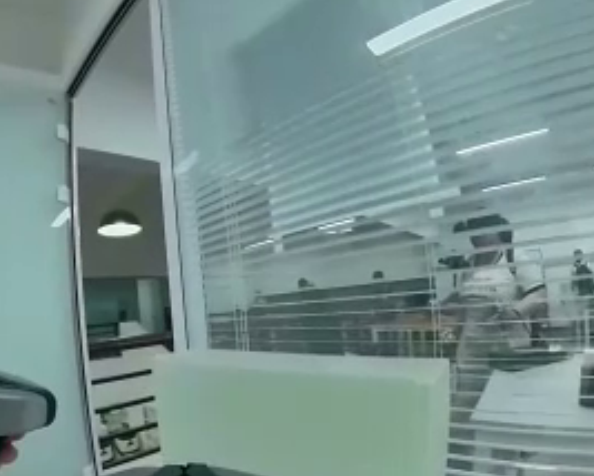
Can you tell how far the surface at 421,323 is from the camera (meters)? 0.453 m
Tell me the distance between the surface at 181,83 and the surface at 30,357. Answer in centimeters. 112.8 cm
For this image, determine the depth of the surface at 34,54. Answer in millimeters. 1192 mm
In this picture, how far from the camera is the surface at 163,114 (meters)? 0.757 m
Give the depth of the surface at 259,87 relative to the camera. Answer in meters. 0.631 m
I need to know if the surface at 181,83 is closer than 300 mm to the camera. No
